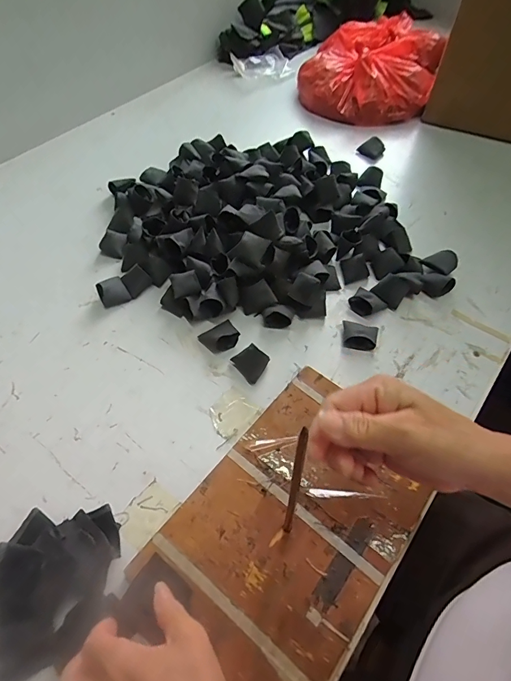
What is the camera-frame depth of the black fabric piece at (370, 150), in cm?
71.6
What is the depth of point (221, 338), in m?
0.474
